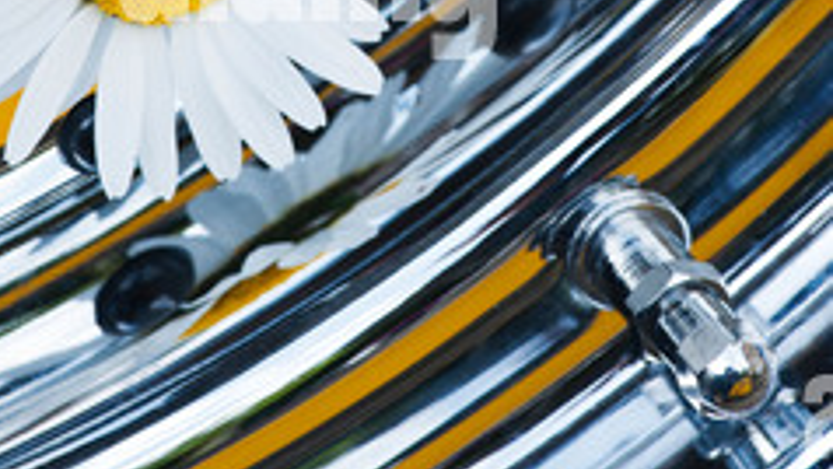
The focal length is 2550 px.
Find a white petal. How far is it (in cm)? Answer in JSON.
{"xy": [120, 106], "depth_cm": 27.5}
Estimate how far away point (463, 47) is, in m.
0.314
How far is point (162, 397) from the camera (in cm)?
30.6
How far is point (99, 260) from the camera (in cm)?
30.6
